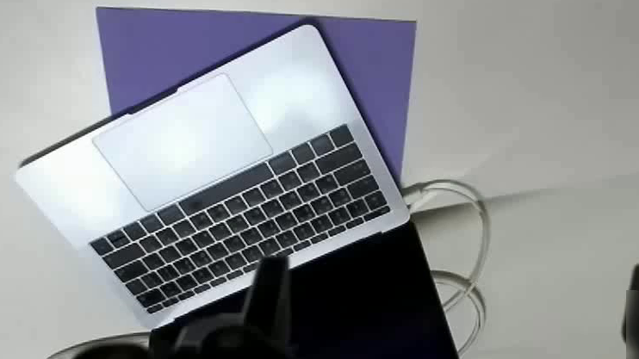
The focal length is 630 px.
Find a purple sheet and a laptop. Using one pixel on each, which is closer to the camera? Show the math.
Purple sheet: pixel (165, 44), depth ≈ 51.9 cm
Laptop: pixel (231, 176), depth ≈ 57.9 cm
Comparison: 51.9 < 57.9
Closer: purple sheet
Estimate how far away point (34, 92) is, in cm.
53.5
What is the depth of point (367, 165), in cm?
58.2
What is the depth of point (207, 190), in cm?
58.6
